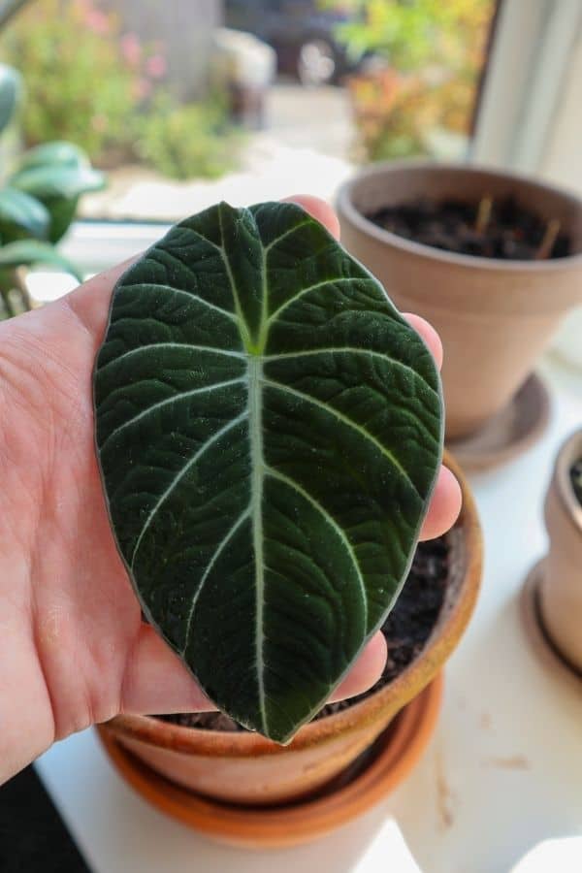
(1) The central leaf midrib is how far from the camera in millimetres? No need to be exact.
Solution: 286 millimeters
(2) Depth estimate for the terracotta saucer at (304, 811), please. Measure in millimetres. No need to be exact.
Solution: 361 millimeters
(3) Tell me how far it is between the terracotta saucer at (304, 811) and the central leaf midrib at (257, 513). Measure in millimetres. No need to be exact.
Solution: 124 millimeters
(4) Say the depth of the green plant leaf at (265, 455). Measure in millimetres. No need to be exact.
Solution: 291 millimeters
